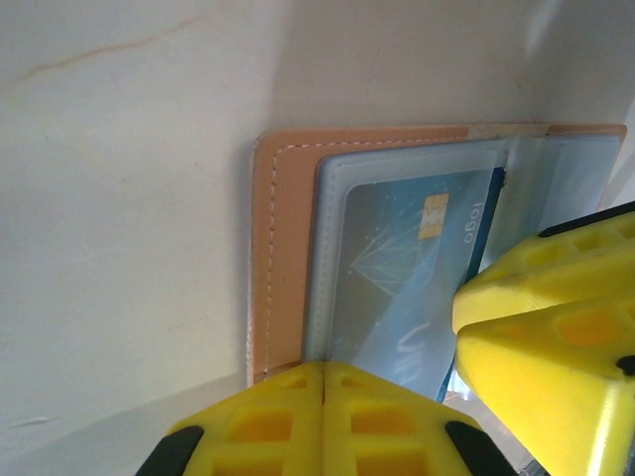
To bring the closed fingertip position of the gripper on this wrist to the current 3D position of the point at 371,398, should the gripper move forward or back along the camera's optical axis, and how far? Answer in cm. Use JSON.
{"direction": "back", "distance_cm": 2.1}

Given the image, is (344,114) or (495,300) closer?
(344,114)

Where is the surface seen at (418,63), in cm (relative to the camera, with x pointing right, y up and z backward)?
(2.2, 3.8, -8.5)

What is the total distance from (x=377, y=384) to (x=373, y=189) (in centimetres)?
3.9

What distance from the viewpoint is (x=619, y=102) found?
14.9cm

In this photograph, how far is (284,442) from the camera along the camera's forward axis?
59 mm

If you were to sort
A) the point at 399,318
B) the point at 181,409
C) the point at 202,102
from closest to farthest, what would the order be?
the point at 202,102 < the point at 181,409 < the point at 399,318

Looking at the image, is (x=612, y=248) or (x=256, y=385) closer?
(x=256, y=385)

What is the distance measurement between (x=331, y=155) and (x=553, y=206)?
0.10m

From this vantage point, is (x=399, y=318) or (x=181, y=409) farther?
(x=399, y=318)

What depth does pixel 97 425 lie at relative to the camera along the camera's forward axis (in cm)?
7.3

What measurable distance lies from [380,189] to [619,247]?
0.07 metres

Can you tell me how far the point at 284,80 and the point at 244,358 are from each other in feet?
0.19

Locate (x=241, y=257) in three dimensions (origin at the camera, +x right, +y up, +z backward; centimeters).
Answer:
(-1.5, -0.4, -7.7)

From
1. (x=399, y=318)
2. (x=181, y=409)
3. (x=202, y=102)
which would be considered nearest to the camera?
(x=202, y=102)

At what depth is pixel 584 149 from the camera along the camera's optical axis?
0.421ft

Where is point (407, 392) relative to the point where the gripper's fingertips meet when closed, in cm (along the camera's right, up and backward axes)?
(1.6, 0.5, 1.9)

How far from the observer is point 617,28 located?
128mm

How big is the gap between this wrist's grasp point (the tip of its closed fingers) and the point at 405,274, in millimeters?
33

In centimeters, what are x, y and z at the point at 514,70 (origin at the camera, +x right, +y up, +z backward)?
(5.3, 4.5, -10.5)

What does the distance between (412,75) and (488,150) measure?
3.0 cm

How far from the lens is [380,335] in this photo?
0.10m

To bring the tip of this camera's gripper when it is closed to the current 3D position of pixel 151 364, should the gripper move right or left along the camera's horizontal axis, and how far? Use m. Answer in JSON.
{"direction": "left", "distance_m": 0.034}

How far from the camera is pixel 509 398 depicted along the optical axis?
8.8 cm

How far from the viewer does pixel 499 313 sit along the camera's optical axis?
110 millimetres

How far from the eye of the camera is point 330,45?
71mm

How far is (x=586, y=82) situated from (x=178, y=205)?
0.454ft
